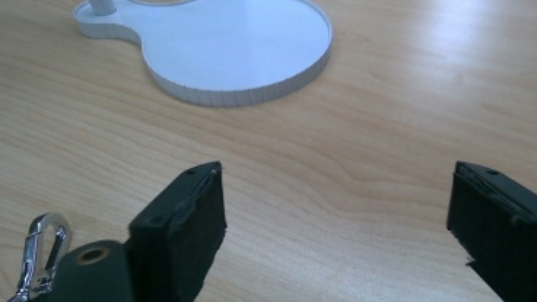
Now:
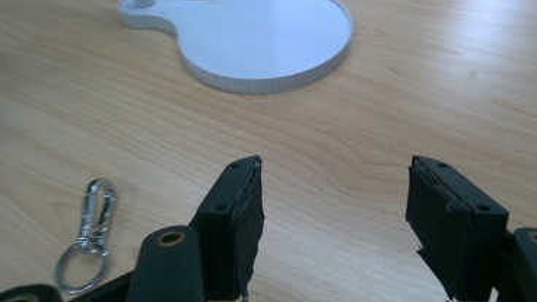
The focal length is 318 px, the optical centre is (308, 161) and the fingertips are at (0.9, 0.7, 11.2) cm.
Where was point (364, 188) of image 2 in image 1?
[355, 208]
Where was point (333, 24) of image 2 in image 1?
[311, 29]
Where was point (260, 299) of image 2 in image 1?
out of view
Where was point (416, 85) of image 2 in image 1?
[402, 91]
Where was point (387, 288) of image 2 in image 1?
out of view
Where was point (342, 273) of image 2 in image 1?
out of view
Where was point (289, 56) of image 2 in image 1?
[266, 64]
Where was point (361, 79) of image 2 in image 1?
[344, 87]
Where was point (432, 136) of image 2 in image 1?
[424, 146]
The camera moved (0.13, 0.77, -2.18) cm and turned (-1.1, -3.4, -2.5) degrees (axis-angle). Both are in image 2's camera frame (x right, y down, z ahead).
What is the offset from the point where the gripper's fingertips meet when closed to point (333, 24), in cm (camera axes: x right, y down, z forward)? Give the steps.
In image 1: (311, 29)
Lens distortion: small
Corrected for the turn = (311, 29) rotated by (1.1, 3.4, 2.5) degrees = (336, 22)
Shift in x = 336 - 333 = 3 px, too small to triangulate
Depth ≈ 31.2 cm
Right of the camera ≈ 2.4 cm
Down from the camera ≈ -13.6 cm
From the fingertips = (right, down, depth) - fingertips = (2.4, -13.6, 31.2) - (0.9, 0.7, 11.2) = (1.5, -14.3, 20.0) cm
Between the fingers? no
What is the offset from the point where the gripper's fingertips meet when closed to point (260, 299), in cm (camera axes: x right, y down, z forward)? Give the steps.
In image 1: out of view, so can't triangulate
Depth ≈ 17.2 cm
Right of the camera = (x - centre x) · depth / focal length = (260 - 308) · 17.2 / 318 = -2.6 cm
Down from the camera = (y - centre y) · depth / focal length = (299 - 161) · 17.2 / 318 = 7.5 cm
From the fingertips = (right, down, depth) - fingertips = (-2.6, 7.5, 17.2) - (0.9, 0.7, 11.2) = (-3.5, 6.8, 6.0) cm
Between the fingers? no
